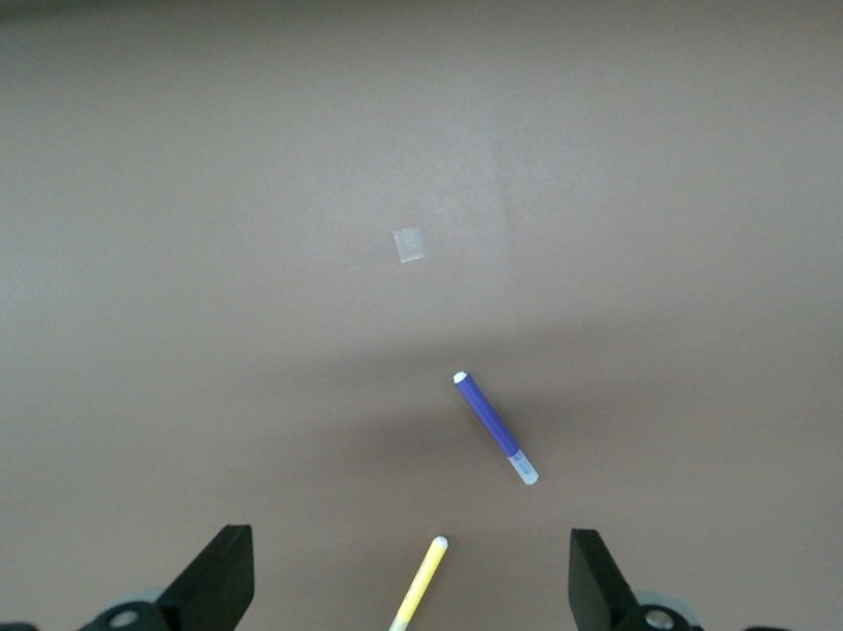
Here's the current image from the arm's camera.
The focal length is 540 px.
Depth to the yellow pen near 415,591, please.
545 mm
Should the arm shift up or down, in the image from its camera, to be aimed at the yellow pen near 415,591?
Down
